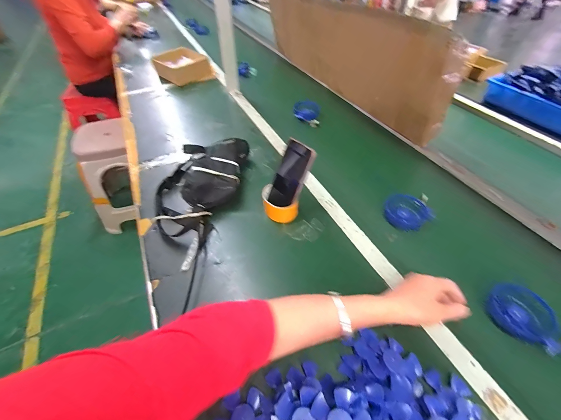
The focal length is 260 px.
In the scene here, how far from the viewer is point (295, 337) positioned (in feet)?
1.080

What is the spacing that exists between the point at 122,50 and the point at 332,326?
169.5 centimetres

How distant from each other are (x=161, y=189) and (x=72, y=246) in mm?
1046

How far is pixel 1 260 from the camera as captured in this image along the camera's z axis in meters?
1.229

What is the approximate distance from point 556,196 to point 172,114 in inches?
59.07

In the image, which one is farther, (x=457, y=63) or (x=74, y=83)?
(x=74, y=83)

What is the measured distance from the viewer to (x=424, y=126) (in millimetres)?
713

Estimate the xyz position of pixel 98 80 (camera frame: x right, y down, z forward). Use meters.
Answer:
(-1.014, -0.723, 1.465)

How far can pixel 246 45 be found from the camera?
3.922 feet

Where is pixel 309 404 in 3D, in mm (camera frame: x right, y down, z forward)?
(37, 248, 333)

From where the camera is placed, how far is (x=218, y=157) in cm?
63.1

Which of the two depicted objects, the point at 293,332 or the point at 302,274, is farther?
the point at 302,274

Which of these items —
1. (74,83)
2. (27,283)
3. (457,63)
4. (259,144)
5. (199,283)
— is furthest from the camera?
(74,83)

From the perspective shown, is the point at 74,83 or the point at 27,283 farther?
the point at 74,83

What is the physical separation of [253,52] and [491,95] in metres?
0.957

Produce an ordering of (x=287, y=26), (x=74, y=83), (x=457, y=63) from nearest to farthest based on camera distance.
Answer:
(x=457, y=63) < (x=287, y=26) < (x=74, y=83)

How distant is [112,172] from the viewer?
1.443m

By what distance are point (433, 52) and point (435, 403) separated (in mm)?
687

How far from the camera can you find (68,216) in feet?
5.066

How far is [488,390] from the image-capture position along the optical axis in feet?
1.216

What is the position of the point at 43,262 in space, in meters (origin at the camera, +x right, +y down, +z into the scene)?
(-1.122, 0.248, 1.245)

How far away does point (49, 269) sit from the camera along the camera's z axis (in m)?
1.232

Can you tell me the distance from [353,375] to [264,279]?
11.88 inches
